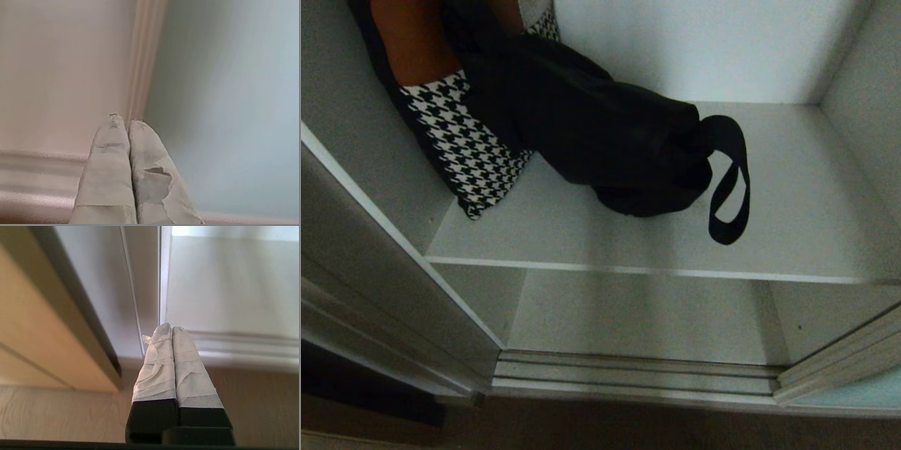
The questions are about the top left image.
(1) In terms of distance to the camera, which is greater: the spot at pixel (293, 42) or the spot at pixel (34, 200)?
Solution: The spot at pixel (34, 200)
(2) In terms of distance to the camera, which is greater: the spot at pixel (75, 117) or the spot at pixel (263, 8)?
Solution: The spot at pixel (75, 117)
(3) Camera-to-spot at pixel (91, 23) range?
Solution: About 82.7 cm
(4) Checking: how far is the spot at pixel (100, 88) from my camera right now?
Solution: About 74.0 cm
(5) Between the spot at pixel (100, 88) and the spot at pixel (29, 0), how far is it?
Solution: About 28.5 cm
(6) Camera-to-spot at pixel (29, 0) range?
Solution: About 84.0 cm
